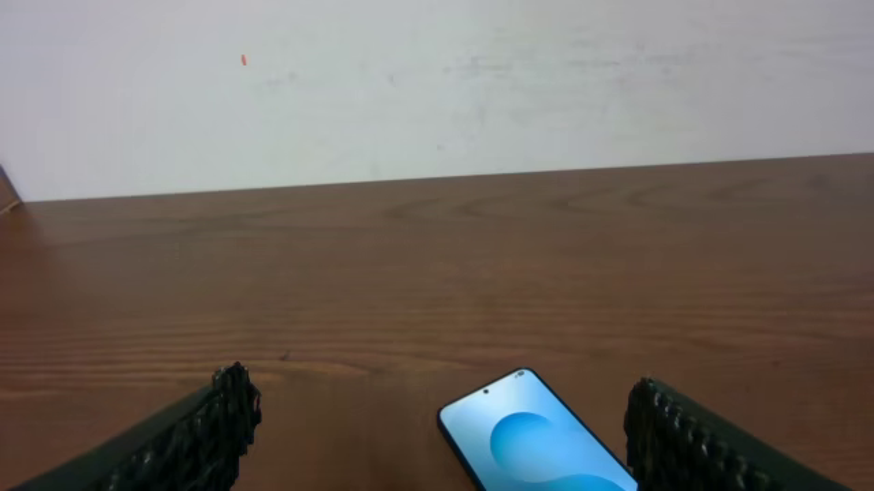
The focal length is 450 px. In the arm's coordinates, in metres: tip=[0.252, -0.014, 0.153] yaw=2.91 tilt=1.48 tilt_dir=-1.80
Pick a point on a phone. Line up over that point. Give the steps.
Phone: at (526, 448)
Going straight down, the gripper lands: below the picture
Offset right in the picture ≈ 0.044 m
Offset up in the picture ≈ 0.094 m
Picture right, in the arm's axes = (cos(yaw), sin(yaw)) = (cos(2.91), sin(2.91)) = (-0.973, 0.230)
Picture up, in the arm's axes = (-sin(yaw), cos(yaw)) = (-0.230, -0.973)
Move = offset right × picture right + offset up × picture up = 0.044 × (-0.973, 0.230) + 0.094 × (-0.230, -0.973) = (-0.064, -0.081) m
New position = tip + move = (0.252, -0.014) + (-0.064, -0.081) = (0.188, -0.095) m
Distance to move = √((-0.064)² + (-0.081)²) = 0.103 m
Lined up already (within 0.02 m)? 0.103 ≥ 0.02, so no
